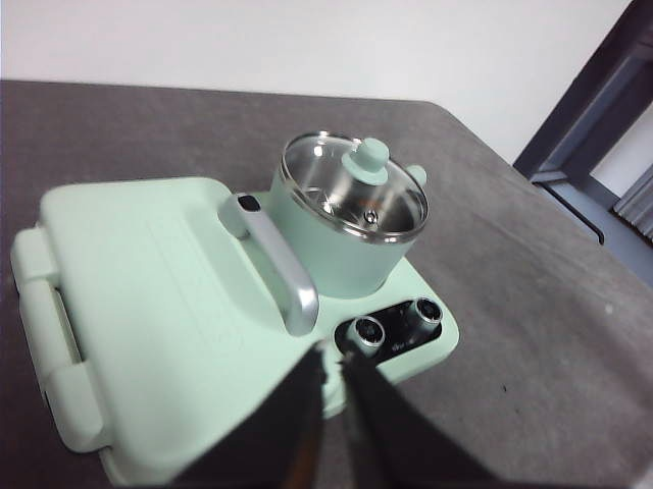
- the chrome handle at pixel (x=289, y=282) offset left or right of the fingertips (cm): left: 3.5
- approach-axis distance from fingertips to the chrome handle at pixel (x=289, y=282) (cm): 21.7
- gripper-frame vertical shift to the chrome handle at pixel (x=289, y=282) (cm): down: 8.0
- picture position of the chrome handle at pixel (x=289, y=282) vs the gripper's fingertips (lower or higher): higher
